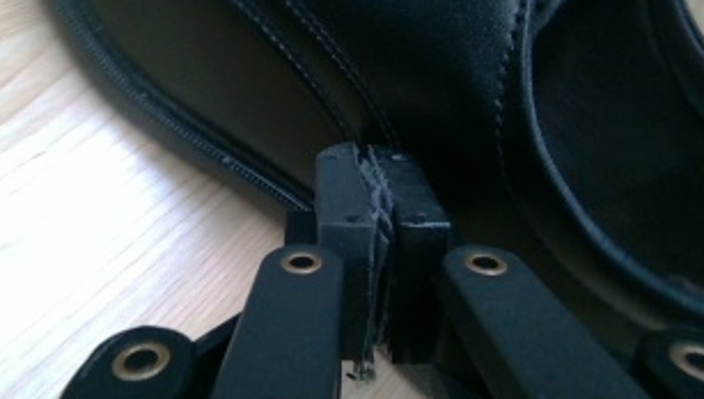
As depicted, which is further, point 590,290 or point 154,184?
point 154,184

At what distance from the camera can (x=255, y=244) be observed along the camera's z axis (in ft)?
0.493

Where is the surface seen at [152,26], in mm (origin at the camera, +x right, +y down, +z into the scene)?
(-54, -46, 128)

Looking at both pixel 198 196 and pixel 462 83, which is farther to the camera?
pixel 198 196

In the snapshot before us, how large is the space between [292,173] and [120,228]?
51 millimetres

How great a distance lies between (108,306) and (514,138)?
0.107 meters

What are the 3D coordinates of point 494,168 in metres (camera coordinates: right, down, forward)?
(0.028, -0.006, 0.102)

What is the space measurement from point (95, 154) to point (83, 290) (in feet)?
0.128

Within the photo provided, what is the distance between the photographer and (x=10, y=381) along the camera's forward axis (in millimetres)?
112

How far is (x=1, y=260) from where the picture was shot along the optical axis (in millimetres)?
120

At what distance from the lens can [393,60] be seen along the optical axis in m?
0.100

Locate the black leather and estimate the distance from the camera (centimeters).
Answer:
(423, 21), 9.6 centimeters

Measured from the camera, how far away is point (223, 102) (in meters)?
0.132

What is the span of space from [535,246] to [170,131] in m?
0.106

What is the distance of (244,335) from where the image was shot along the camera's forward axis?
0.196ft

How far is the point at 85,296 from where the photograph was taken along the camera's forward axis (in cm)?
12.5

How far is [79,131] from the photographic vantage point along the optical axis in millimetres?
139
